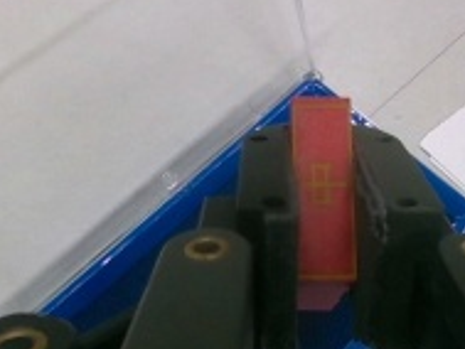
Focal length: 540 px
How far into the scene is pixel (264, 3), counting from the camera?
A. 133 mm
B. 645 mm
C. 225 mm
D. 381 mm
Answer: C. 225 mm
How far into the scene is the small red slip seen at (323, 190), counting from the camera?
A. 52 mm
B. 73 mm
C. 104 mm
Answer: C. 104 mm
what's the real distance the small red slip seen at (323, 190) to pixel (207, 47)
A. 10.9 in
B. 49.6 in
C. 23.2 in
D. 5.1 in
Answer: D. 5.1 in
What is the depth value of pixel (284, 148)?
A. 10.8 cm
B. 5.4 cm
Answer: A. 10.8 cm
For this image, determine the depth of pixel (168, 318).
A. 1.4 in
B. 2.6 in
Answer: B. 2.6 in
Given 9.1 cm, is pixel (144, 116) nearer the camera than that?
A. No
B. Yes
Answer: A. No
